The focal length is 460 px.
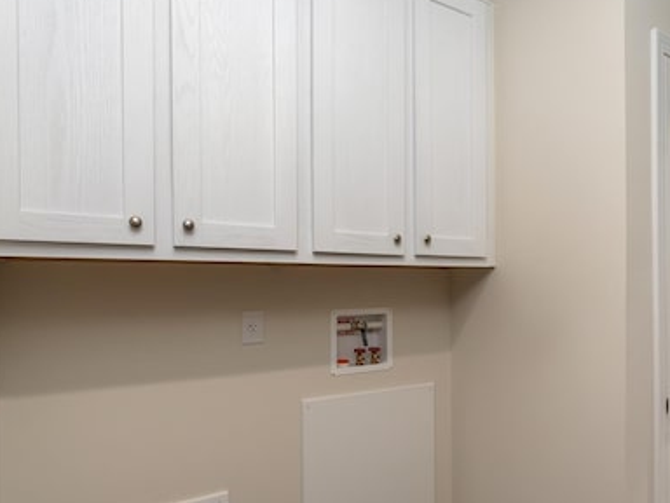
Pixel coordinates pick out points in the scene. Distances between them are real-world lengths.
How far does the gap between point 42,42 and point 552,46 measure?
1.45 meters

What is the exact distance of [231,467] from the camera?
161 cm

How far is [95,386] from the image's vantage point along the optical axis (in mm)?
1488

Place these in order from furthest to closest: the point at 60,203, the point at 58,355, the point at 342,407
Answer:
the point at 342,407 > the point at 58,355 > the point at 60,203

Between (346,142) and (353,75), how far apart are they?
22 centimetres

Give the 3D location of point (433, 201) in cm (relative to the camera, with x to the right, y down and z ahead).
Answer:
(37, -17, 163)

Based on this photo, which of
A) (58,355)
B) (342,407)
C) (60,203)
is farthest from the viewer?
(342,407)

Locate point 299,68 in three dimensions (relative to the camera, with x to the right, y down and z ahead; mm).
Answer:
(-89, -537, 1460)

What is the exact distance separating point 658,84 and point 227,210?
1358 mm

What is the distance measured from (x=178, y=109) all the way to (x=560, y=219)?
47.1 inches

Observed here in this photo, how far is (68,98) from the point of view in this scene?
4.06 feet

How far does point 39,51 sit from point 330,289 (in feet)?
3.48

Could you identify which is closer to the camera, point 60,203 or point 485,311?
point 60,203

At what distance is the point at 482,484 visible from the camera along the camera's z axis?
176cm

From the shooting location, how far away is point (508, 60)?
1727 mm

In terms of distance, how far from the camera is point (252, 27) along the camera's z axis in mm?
1408

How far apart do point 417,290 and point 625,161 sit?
958mm

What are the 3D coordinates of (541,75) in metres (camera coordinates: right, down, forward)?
(0.73, -0.61, 1.57)

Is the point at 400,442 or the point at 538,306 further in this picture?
the point at 400,442

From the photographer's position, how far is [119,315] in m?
1.53

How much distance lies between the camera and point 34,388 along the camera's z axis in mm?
1433

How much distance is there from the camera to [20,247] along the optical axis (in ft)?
3.88

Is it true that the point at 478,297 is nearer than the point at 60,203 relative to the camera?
No
